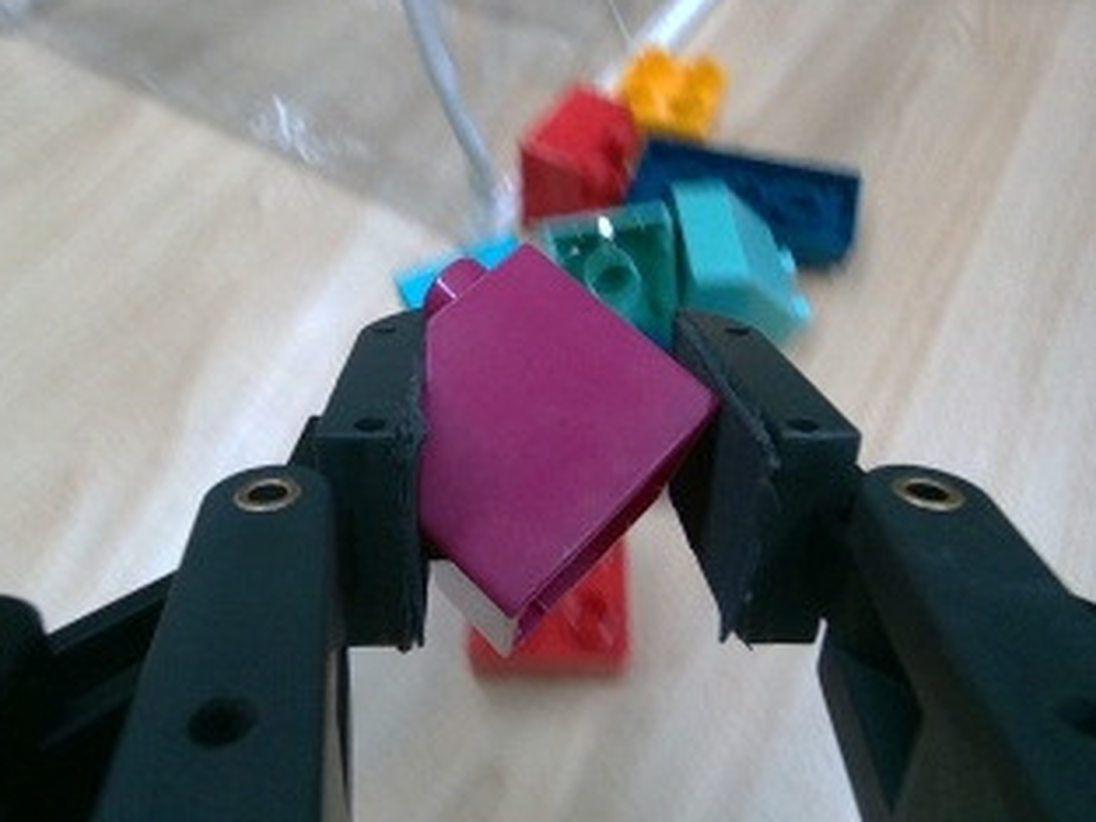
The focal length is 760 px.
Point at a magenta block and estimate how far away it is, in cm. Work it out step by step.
Position in the image: (565, 411)
Edges: (426, 533), (610, 313)
Apparent span = sqrt((610 - 426)^2 + (533 - 313)^2) = 287 px
True span ≈ 3.8 cm
Depth = focal length * true span / apparent span = 760 * 3.8 / 287 = 10.1 cm
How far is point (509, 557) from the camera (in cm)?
8.8
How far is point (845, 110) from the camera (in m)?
0.258
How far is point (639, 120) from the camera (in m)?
0.233
